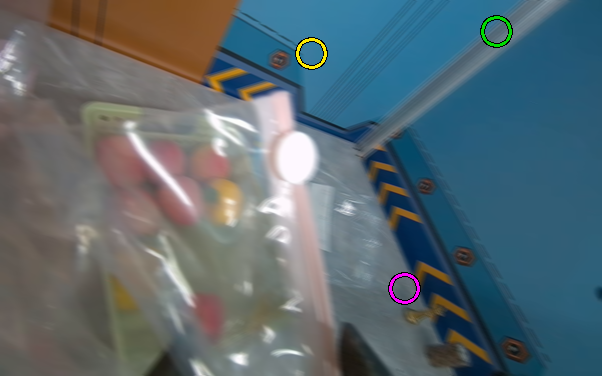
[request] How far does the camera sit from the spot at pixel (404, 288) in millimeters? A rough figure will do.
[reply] about 669 millimeters
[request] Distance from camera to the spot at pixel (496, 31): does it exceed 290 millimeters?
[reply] yes
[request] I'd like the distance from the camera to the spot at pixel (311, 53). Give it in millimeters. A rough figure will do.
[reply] about 610 millimeters
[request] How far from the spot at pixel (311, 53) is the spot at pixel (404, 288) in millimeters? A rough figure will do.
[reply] about 571 millimeters
